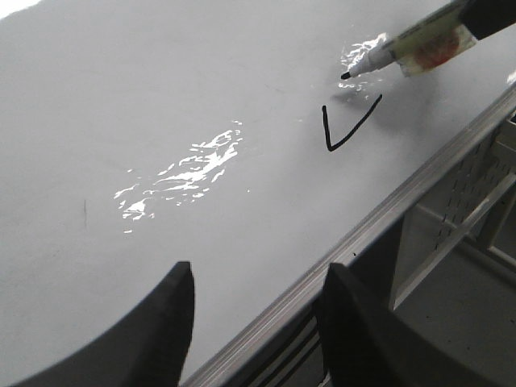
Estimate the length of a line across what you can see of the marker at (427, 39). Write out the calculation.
True span ≈ 3.0 cm
Opposite edges: (417, 22), (441, 64)
Apparent span = √((441 − 417)² + (64 − 22)²) = 48 px
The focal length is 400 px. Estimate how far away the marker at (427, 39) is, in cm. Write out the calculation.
Distance = focal length × true span / apparent span = 400 × 3.0 / 48 = 25.0 cm
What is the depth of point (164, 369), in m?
0.085
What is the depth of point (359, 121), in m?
0.317
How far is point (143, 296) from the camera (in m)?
0.247
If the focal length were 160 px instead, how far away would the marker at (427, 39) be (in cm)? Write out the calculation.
Distance = focal length × true span / apparent span = 160 × 3.0 / 48 = 10.0 cm
